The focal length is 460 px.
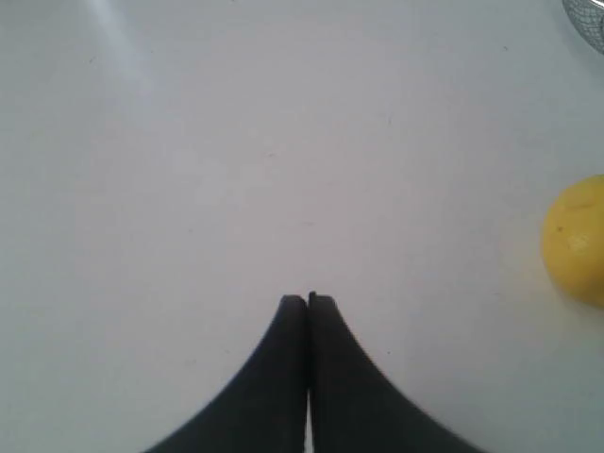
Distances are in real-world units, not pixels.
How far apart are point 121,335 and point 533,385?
19.8cm

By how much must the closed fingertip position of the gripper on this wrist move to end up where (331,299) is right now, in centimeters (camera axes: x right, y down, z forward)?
(1.4, 1.7, 12.1)

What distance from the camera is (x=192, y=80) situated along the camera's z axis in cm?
39.5

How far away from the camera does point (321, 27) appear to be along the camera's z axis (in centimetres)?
42.2

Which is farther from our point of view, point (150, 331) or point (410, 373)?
point (150, 331)

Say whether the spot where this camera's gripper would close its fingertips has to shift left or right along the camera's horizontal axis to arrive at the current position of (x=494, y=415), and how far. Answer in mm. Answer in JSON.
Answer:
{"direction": "right", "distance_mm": 79}

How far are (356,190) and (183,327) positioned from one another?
0.422 ft

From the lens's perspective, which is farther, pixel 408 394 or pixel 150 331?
pixel 150 331

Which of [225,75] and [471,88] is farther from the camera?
[225,75]

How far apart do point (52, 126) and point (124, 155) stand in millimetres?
83

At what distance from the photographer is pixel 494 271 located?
0.239 meters

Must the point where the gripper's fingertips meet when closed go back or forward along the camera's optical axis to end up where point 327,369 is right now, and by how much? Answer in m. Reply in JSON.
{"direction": "back", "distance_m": 0.038}

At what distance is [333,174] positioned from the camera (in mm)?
300

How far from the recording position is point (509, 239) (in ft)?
0.822

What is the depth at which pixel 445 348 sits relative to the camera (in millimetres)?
217

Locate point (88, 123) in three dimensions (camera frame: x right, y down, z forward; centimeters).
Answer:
(-16.9, -6.6, 37.4)

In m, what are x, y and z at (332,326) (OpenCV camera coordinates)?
(0.007, 0.025, 0.097)

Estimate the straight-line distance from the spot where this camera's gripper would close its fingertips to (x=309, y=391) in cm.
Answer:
2.8

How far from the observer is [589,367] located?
8.00 inches

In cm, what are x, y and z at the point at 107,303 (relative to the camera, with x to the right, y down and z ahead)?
(-10.7, 5.4, 25.8)

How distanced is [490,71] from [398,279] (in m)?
0.196

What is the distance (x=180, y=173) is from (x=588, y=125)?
0.268 m

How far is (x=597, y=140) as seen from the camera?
0.948 ft

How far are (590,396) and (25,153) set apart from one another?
1.269 feet

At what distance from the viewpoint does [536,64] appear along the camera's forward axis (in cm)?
34.6

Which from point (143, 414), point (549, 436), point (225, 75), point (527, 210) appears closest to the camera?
point (549, 436)

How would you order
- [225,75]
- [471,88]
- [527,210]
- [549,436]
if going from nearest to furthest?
1. [549,436]
2. [527,210]
3. [471,88]
4. [225,75]
